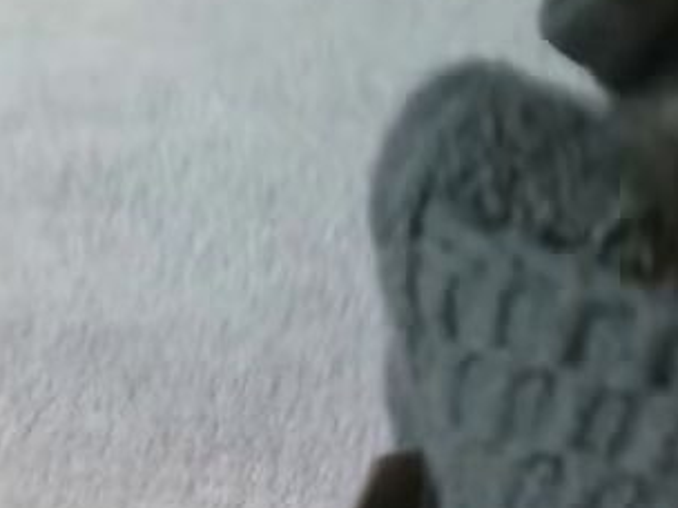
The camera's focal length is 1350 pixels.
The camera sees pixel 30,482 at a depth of 39.3 centimetres.
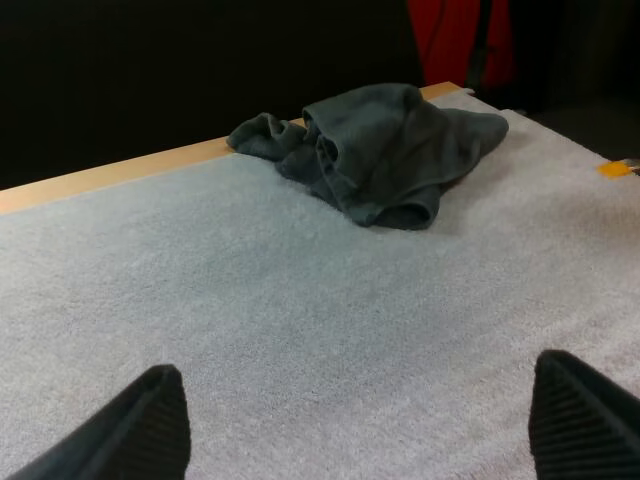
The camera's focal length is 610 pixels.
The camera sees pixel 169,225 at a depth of 66.4 centimetres.
